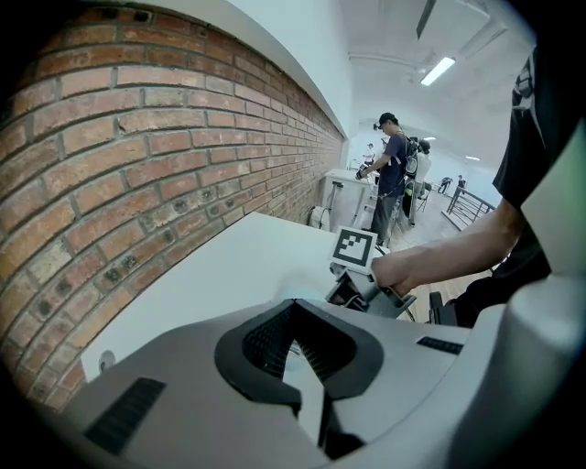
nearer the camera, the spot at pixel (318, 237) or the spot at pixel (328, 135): spot at pixel (318, 237)
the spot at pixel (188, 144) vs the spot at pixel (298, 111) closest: spot at pixel (188, 144)
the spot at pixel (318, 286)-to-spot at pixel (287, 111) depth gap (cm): 31
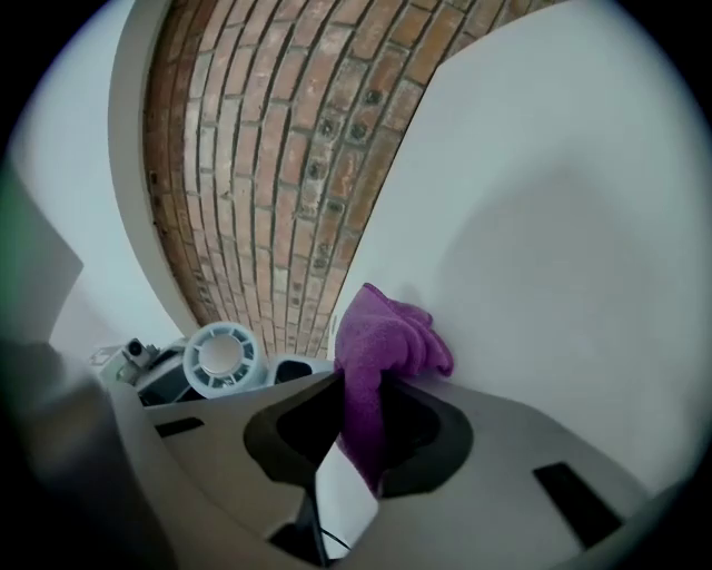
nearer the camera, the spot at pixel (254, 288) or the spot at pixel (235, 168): spot at pixel (235, 168)
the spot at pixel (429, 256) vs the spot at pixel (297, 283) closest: spot at pixel (429, 256)
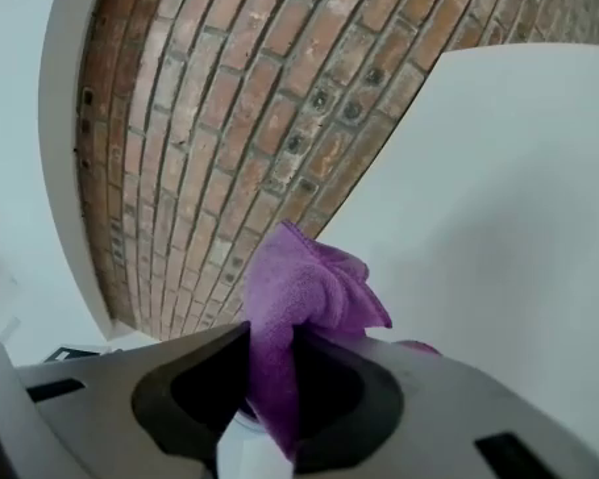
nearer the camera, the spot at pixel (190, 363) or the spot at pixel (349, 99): spot at pixel (190, 363)
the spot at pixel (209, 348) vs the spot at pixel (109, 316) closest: spot at pixel (209, 348)
